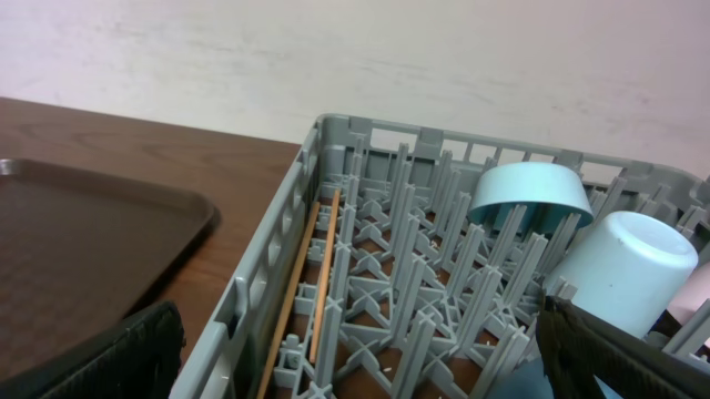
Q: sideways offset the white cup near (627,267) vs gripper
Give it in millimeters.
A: 186 mm right
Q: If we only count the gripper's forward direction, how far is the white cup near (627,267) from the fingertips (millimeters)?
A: roughly 129 mm
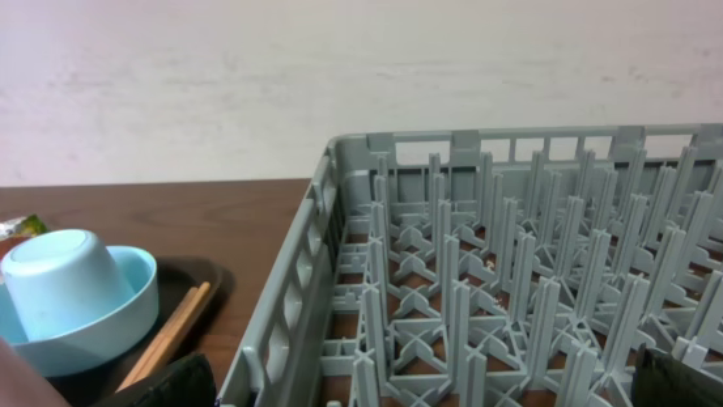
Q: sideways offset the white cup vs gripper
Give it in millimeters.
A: 236 mm left
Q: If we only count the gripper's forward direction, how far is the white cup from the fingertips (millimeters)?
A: roughly 170 mm
